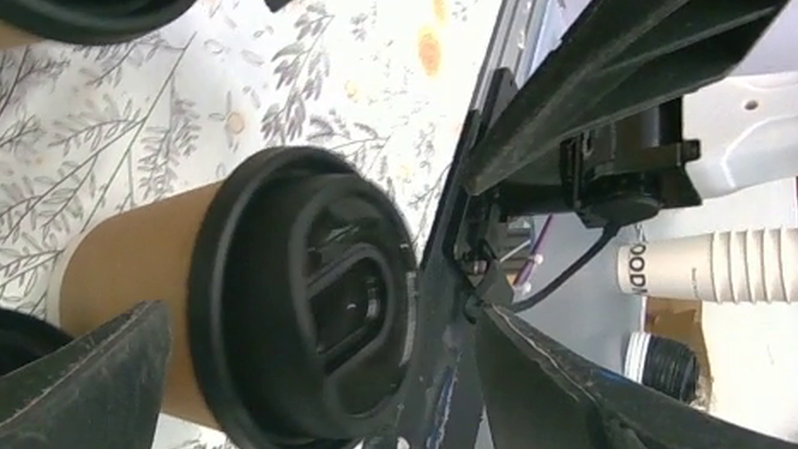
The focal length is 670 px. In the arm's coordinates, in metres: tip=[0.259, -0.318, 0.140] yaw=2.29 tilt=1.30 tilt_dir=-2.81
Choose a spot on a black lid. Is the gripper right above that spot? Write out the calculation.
Black lid: at (302, 269)
Spot straight below the gripper: (288, 321)
Gap right in the picture ~ 0.003 m
Gap up in the picture ~ 0.012 m
Picture right, in the arm's axes = (cos(yaw), sin(yaw)) = (cos(2.29), sin(2.29)) = (-0.659, 0.752)
Picture up, in the arm's axes = (-sin(yaw), cos(yaw)) = (-0.752, -0.659)
Move = gap right * picture right + gap up * picture up = 0.003 * (-0.659, 0.752) + 0.012 * (-0.752, -0.659) = (-0.011, -0.006) m
Target = tip + move = (0.259, -0.318) + (-0.011, -0.006) = (0.248, -0.324) m
Length of the move = sqrt((-0.011)**2 + (-0.006)**2) = 0.013 m
Lined up (within 0.02 m)? 0.013 < 0.02, so yes
